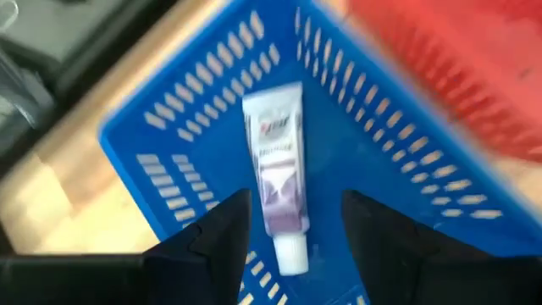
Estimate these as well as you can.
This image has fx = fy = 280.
Query: Is the blue basket near x=398, y=177 right of the claw? Format: JSON
Result: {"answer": true}
Query: If the robot picked up the small white-and-purple tube, would it need to carry it left or right to reach the blue basket near x=398, y=177? Format: JSON
Result: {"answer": "right"}
